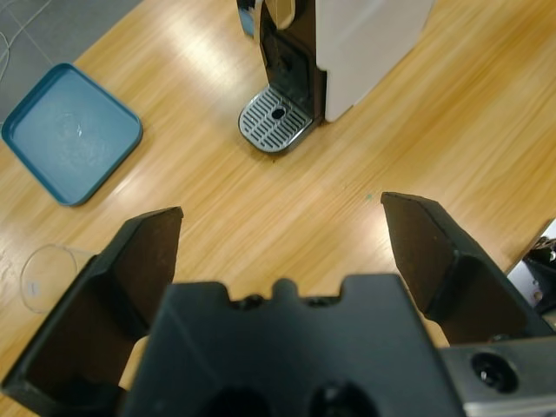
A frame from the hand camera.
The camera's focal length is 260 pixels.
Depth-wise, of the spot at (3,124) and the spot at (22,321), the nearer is the spot at (22,321).
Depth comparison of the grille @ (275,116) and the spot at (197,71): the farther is the spot at (197,71).
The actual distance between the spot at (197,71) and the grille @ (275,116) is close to 16.7 centimeters.
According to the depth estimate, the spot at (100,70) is 42.5 centimeters from the camera.
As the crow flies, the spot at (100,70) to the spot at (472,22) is 58.3 centimeters.
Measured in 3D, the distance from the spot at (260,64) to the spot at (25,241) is 43.8 centimeters.
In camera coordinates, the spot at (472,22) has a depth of 35.9 centimeters.
